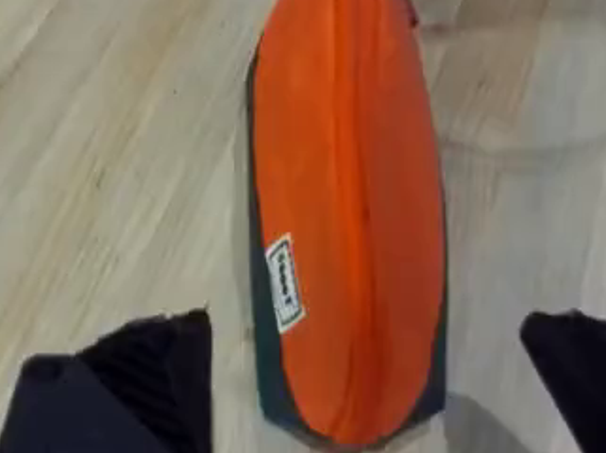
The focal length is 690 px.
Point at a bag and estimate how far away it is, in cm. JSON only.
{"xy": [346, 204], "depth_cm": 23.3}
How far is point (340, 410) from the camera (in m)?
0.25
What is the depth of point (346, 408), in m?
0.24
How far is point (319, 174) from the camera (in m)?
0.24
